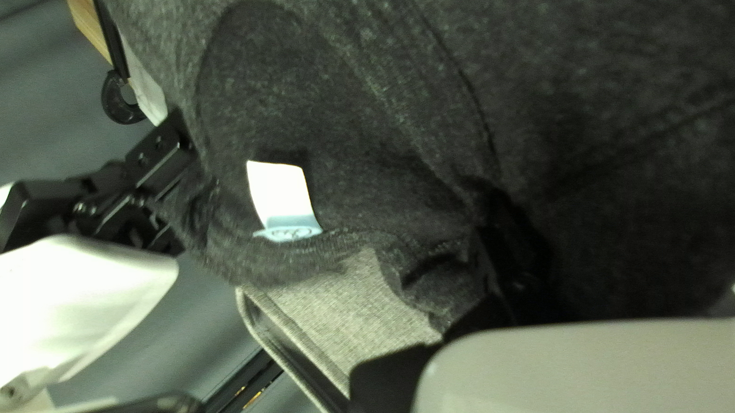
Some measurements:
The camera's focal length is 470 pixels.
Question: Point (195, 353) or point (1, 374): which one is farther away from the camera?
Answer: point (195, 353)

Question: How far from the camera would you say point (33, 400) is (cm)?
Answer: 24.5cm

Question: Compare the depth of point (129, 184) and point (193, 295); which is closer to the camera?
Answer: point (129, 184)

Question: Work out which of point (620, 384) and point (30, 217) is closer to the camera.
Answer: point (620, 384)

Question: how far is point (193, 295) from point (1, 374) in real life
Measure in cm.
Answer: 48.1cm

